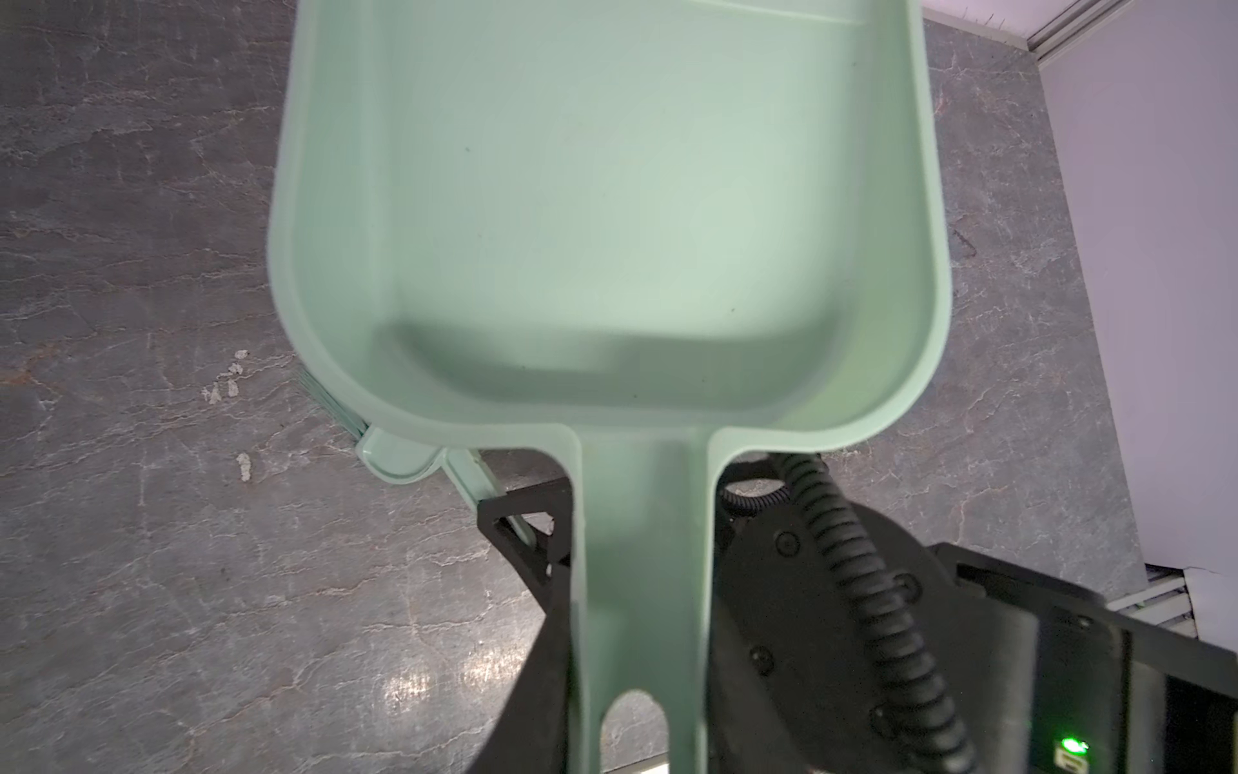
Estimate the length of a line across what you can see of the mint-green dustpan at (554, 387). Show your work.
Real size ≈ 11.5 cm
Endpoints: (327, 387), (923, 387)
Size in the image = 923 − 327 = 596 px
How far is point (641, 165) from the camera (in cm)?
11.1
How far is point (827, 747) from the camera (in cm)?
9.9
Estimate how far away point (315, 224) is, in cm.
8.6
